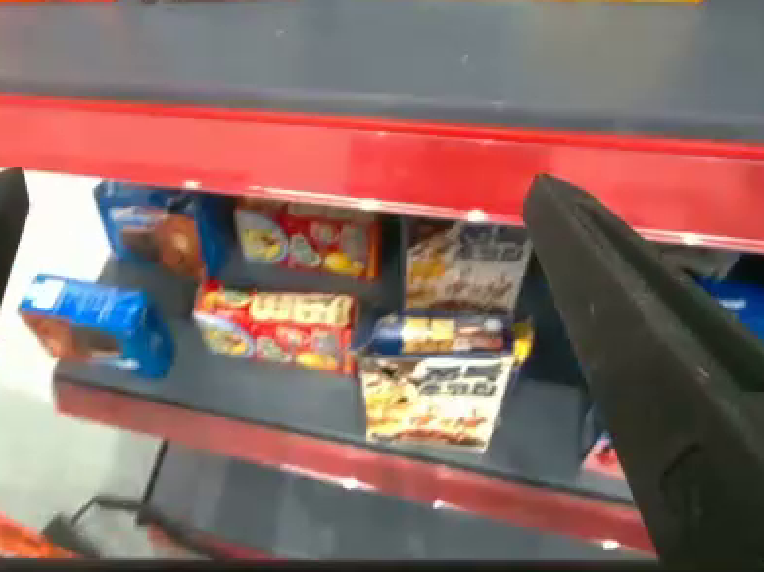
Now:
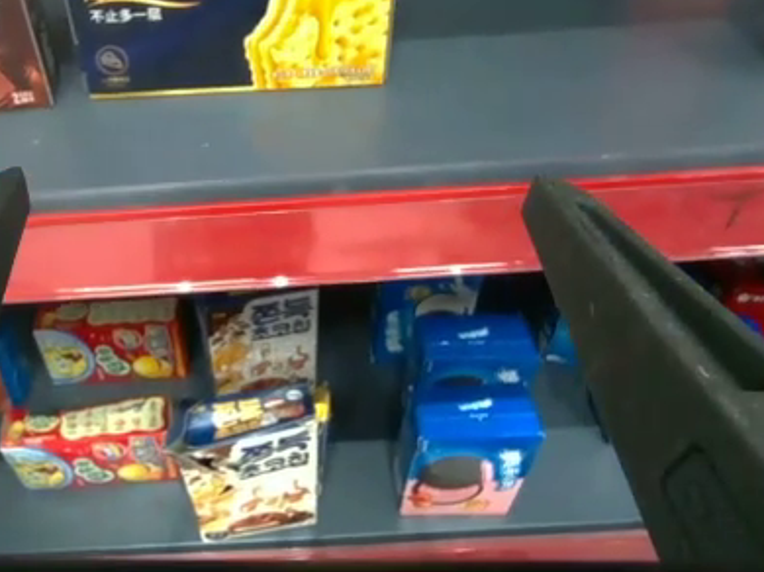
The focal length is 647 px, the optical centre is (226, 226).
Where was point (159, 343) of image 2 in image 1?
[355, 243]
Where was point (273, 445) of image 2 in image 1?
[460, 371]
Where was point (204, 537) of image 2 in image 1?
[369, 436]
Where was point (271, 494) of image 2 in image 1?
[446, 415]
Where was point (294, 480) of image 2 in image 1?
[474, 409]
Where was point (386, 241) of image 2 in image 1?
[663, 198]
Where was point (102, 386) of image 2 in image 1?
[292, 272]
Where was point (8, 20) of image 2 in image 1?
out of view
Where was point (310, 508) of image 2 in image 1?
[483, 436]
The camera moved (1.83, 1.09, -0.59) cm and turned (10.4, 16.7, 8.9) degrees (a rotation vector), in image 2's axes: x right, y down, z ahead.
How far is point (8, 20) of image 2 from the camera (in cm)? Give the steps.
Match in image 1: out of view, so can't triangulate
Estimated depth ≈ 30.8 cm
